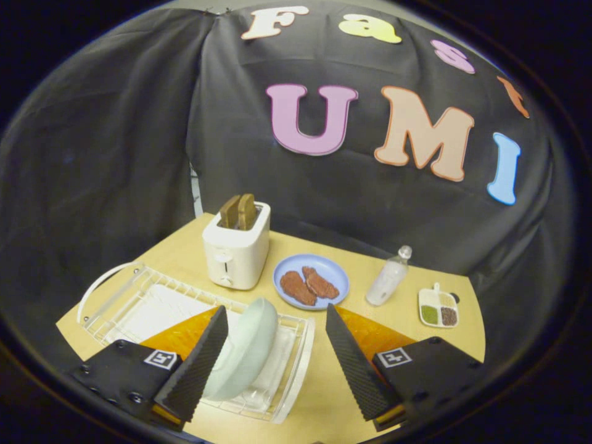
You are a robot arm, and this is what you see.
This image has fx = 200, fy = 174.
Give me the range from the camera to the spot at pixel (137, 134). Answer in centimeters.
47 centimeters

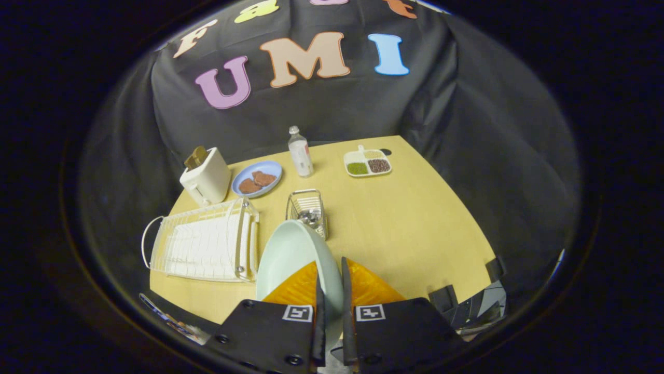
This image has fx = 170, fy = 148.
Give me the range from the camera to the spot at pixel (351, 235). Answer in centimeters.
40 centimeters

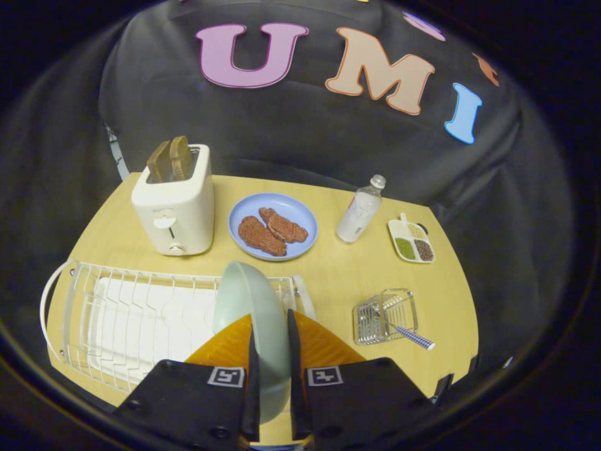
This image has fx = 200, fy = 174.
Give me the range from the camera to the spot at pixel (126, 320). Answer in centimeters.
21 centimeters

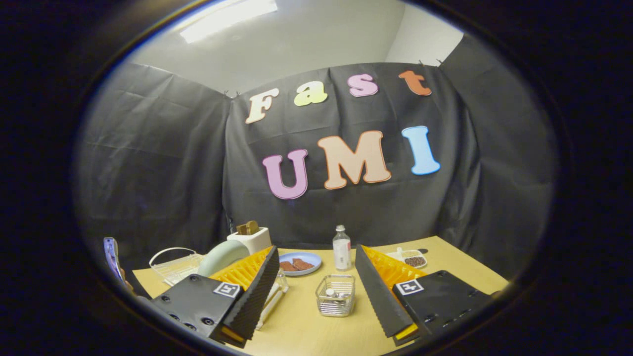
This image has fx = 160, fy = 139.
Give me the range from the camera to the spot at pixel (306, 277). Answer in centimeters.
46 centimeters

